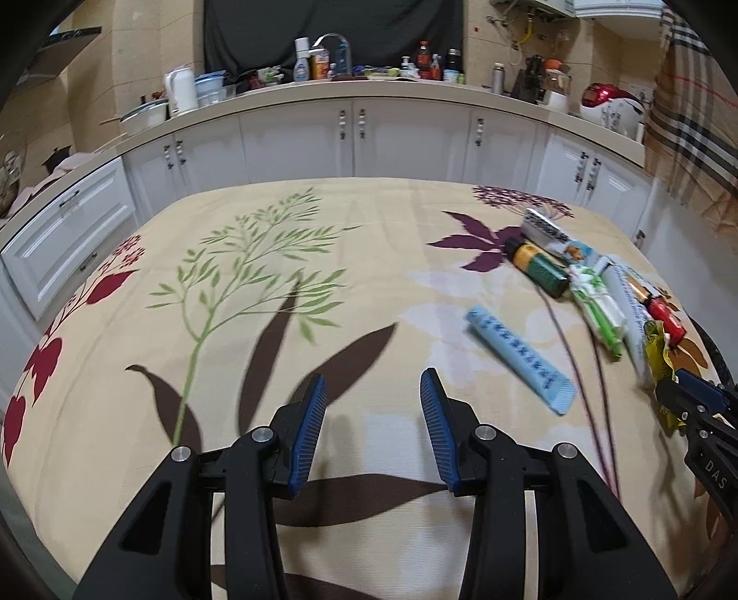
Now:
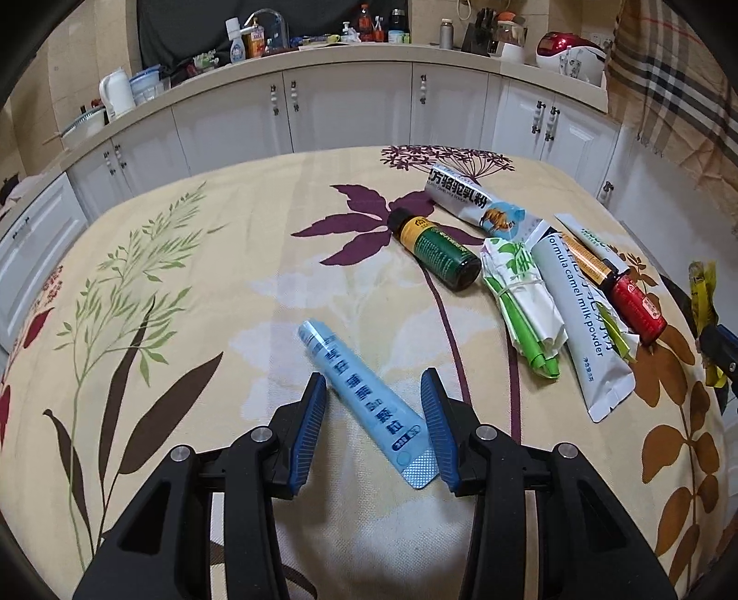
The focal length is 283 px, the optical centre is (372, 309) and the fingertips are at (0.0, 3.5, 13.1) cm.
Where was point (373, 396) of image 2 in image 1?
[531, 353]
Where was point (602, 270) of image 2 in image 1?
[642, 293]
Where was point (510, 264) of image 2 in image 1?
[590, 282]
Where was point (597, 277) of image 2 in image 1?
[639, 296]
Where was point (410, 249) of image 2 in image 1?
[521, 267]
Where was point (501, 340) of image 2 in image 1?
[586, 331]
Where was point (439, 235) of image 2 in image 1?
[545, 258]
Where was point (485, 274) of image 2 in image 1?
[572, 288]
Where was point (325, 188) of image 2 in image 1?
[438, 212]
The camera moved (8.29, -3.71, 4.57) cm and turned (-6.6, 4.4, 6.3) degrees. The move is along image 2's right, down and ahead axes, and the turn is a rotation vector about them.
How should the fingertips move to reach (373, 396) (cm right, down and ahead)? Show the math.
Same point in image 1: (531, 353)
Lens distortion: too large to triangulate
Estimated depth ≈ 11.1 cm
Right of the camera = (x - centre x) * depth / focal length = (373 - 372) * 11.1 / 283 = 0.0 cm
Down from the camera = (y - centre y) * depth / focal length = (396 - 309) * 11.1 / 283 = 3.4 cm
Offset = (right, down, depth) - fingertips = (0.0, 3.4, 11.1) - (0.0, 3.5, 13.1) = (0.0, -0.1, -2.0) cm
If I closed now, would that point be between the fingertips? yes
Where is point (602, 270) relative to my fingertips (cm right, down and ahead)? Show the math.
Same point in image 1: (642, 293)
Lens distortion: too large to triangulate
Estimated depth ≈ 14.0 cm
Right of the camera ≈ 15.1 cm
Down from the camera ≈ -2.6 cm
Offset = (right, down, depth) - fingertips = (15.1, -2.6, 14.0) - (0.0, 3.5, 13.1) = (15.1, -6.1, 0.9) cm
If I closed now, would that point be between the fingertips? no
